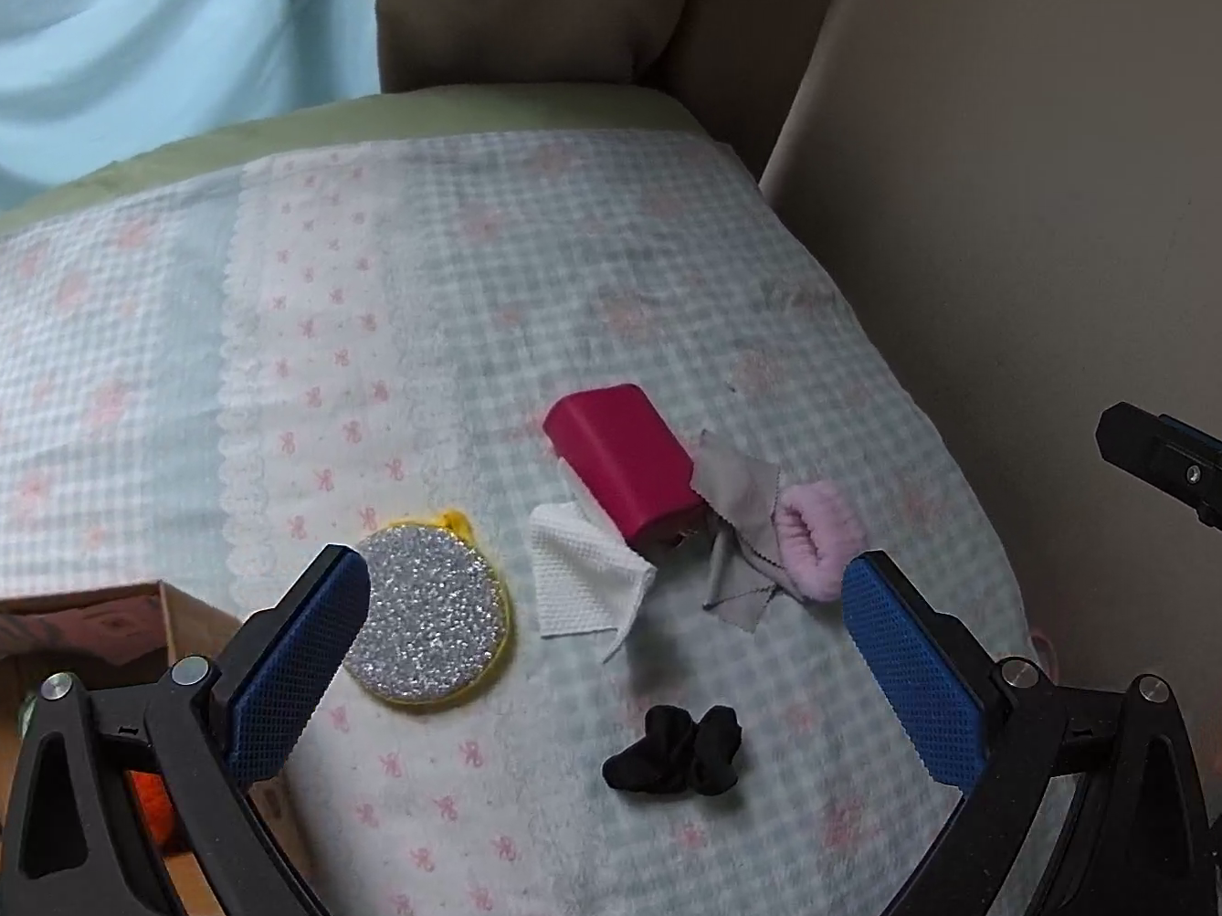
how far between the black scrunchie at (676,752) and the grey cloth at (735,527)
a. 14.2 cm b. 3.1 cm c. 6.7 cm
a.
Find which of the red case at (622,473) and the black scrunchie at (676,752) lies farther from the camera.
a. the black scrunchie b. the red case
b.
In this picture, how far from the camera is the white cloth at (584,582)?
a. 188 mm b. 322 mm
b.
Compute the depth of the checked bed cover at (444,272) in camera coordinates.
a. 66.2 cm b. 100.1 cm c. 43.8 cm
c.
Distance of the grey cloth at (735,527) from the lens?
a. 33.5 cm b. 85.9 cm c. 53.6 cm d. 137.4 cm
a.
